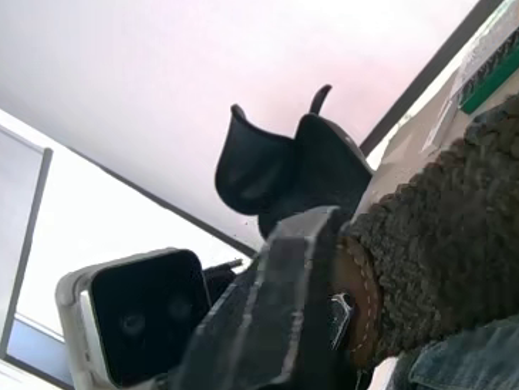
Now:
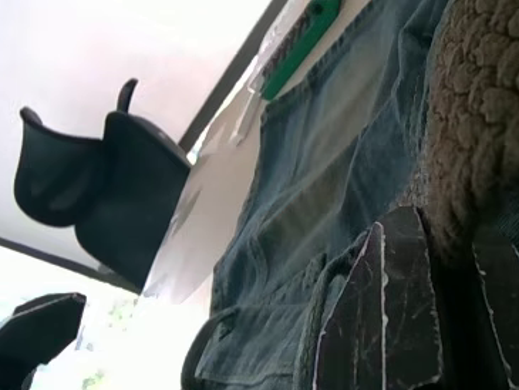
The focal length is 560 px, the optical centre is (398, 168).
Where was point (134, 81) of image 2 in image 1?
[328, 87]
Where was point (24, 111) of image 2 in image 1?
[234, 107]
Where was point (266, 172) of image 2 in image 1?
hidden
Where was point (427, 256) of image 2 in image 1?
on the gripper
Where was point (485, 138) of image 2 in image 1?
on the gripper
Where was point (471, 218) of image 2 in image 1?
on the gripper
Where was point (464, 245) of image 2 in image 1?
on the gripper
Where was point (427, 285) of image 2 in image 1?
on the gripper
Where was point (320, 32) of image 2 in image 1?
out of view
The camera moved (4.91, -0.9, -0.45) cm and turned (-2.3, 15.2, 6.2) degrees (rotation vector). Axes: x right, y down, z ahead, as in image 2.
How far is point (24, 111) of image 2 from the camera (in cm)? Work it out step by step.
Same point in image 1: (234, 107)
Lens distortion: too large to triangulate
Estimated depth ~ 94.7 cm
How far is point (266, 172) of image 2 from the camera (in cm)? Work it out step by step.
Same point in image 1: hidden, so can't triangulate
Estimated depth ~ 47.6 cm
